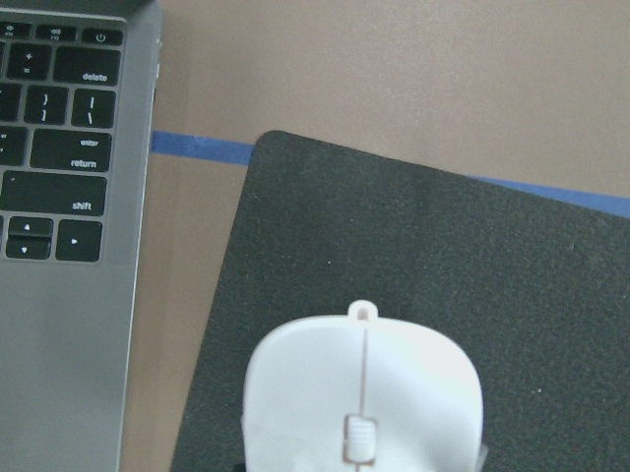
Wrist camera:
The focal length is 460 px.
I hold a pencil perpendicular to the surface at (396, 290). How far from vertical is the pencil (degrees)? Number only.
1
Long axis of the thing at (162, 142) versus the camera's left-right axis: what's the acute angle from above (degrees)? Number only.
7
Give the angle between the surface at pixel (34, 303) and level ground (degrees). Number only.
1
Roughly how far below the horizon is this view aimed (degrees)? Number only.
82
